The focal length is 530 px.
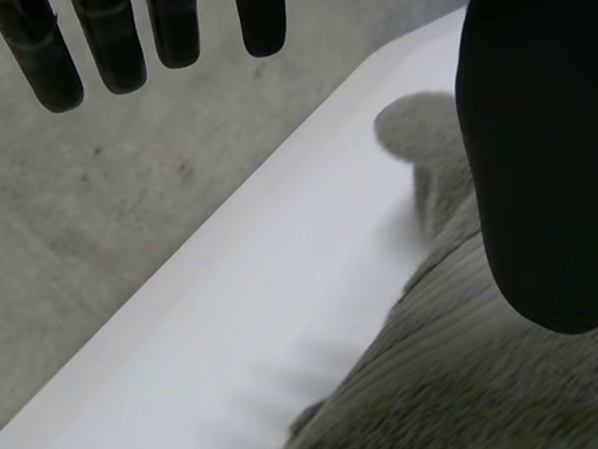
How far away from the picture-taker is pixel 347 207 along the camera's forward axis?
1.570 ft

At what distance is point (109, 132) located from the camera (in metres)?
0.673

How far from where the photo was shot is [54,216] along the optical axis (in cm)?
62.8

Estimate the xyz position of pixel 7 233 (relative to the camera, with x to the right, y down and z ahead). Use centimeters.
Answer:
(-34.2, 1.1, 59.6)

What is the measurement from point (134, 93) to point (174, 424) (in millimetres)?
476

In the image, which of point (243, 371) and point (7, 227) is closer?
point (243, 371)

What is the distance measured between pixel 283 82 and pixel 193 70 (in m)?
0.156

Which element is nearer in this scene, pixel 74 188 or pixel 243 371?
pixel 243 371

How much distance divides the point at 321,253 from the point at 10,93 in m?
0.442

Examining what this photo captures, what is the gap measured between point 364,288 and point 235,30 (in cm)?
56.9

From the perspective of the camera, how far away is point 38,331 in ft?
2.002

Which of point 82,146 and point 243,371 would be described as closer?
point 243,371

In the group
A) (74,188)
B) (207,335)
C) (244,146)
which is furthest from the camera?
(244,146)

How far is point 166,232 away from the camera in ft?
2.334

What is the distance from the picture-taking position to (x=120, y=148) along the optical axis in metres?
0.680

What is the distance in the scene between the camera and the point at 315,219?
50.1cm

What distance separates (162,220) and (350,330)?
44.2cm

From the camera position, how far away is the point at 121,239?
67.5 cm

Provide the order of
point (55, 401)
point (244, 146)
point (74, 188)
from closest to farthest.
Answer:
1. point (55, 401)
2. point (74, 188)
3. point (244, 146)

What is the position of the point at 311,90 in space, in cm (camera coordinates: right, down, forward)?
(2.0, -22.3, 87.2)

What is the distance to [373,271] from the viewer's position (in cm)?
36.8

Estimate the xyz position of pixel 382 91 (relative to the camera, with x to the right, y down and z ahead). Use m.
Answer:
(0.108, -0.173, 0.687)

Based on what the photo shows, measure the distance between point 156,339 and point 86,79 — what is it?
36.2 cm
